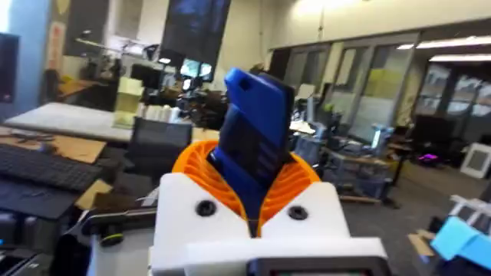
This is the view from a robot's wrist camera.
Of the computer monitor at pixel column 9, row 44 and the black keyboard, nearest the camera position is the black keyboard.
